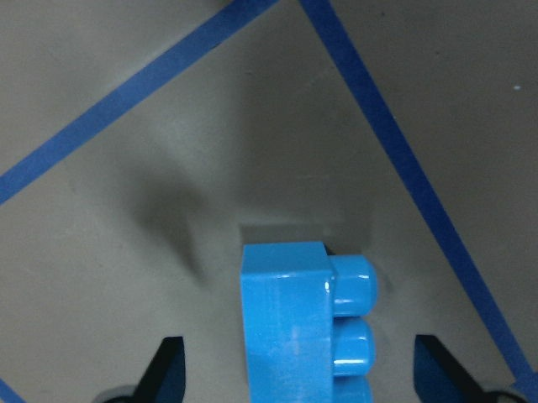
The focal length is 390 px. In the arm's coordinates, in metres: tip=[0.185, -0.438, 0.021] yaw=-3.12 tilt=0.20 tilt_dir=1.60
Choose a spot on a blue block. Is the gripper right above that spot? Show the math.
Blue block: pixel (308, 343)
Where the gripper would land: (301, 342)
Error right in the image ≈ 0.001 m
Error up in the image ≈ 0.009 m
Image right, in the arm's axes = (cos(yaw), sin(yaw)) = (cos(-3.12), sin(-3.12)) = (-1.000, -0.022)
Image up, in the arm's axes = (-sin(yaw), cos(yaw)) = (0.022, -1.000)
Move = error right · image right + error up · image up = 0.001 · (-1.000, -0.022) + 0.009 · (0.022, -1.000) = (-0.001, -0.009) m
New position = tip + move = (0.185, -0.438) + (-0.001, -0.009) = (0.184, -0.447) m
Distance to move = √((-0.001)² + (-0.009)²) = 0.009 m
Lined up (within 0.02 m)? 0.009 < 0.02, so yes
